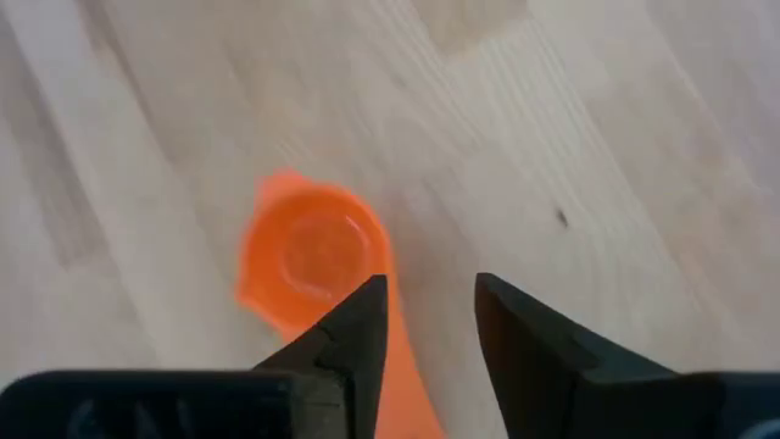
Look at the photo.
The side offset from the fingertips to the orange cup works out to 4cm to the left.
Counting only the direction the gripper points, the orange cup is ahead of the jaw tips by 7cm.
